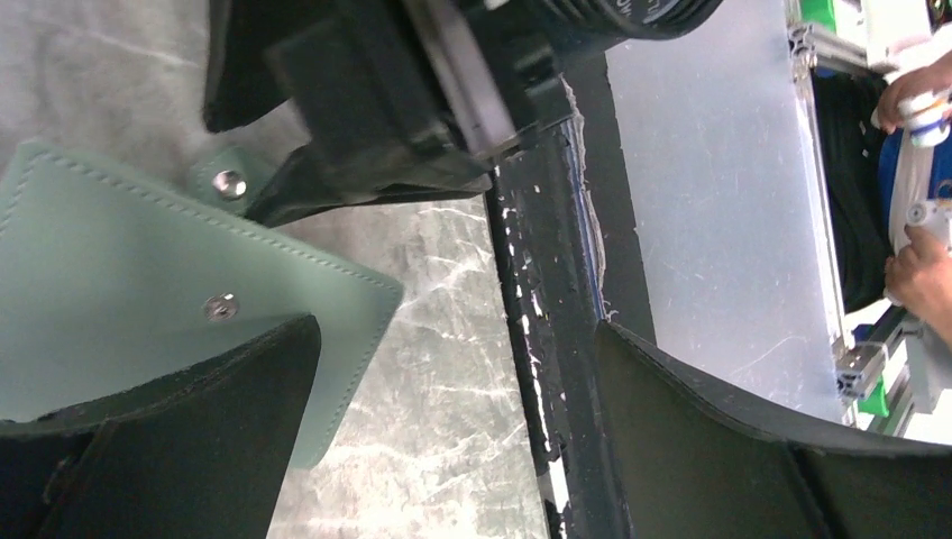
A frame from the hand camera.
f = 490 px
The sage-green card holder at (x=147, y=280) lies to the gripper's left.
